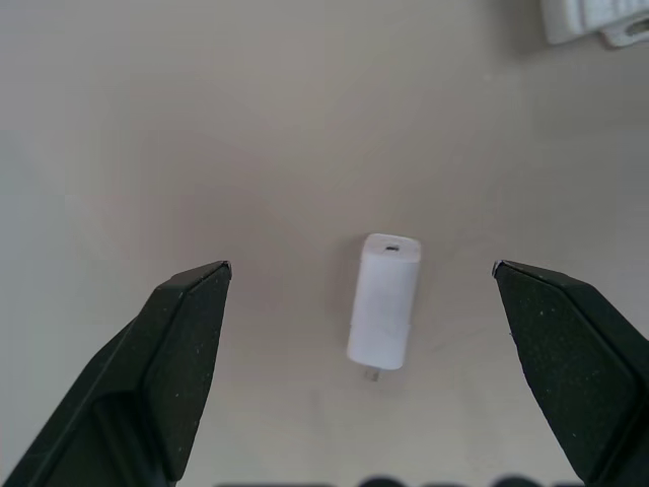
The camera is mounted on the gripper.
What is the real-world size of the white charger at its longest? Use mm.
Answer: 50 millimeters
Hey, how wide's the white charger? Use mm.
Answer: 20 millimeters
